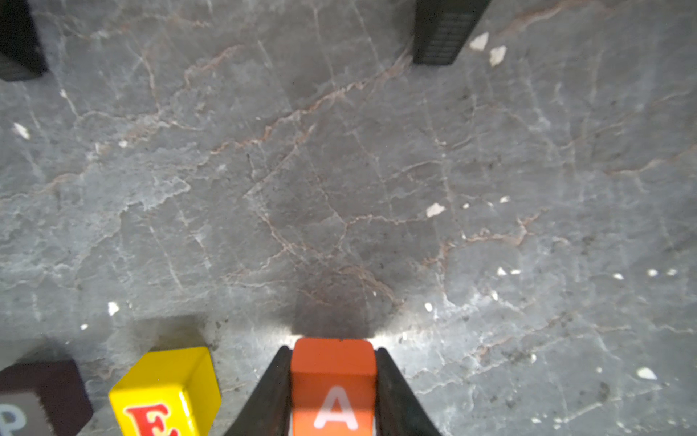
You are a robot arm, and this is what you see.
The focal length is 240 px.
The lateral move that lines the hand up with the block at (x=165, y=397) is 2.5 inches to the left.
